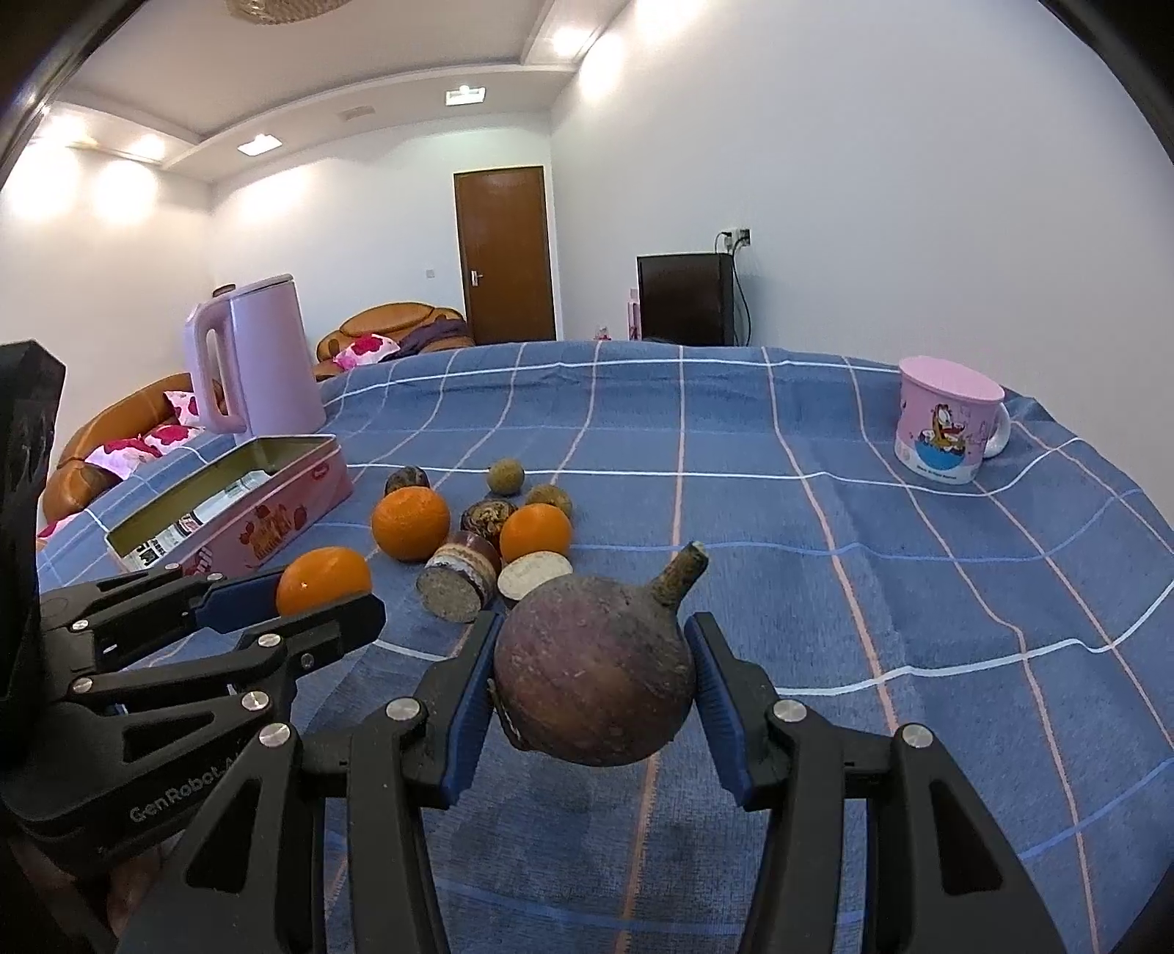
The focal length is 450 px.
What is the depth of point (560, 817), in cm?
11.7
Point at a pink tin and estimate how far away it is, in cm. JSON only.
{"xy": [226, 518], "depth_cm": 21.8}
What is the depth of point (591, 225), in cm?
292.2
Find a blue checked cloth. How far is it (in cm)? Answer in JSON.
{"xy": [556, 859], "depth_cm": 10.4}
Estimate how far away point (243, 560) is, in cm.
23.2
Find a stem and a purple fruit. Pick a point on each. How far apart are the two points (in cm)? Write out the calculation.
Stem: at (687, 568), depth ≈ 10.0 cm
Purple fruit: at (593, 660), depth ≈ 8.5 cm
Offset in the image plane ≈ 2.7 cm
Depth offset = 10.0 − 8.5 = 1.5 cm
Total distance = √(offset in the image plane² + depth offset²) = √(2.7² + 1.5²) = 3.1 cm
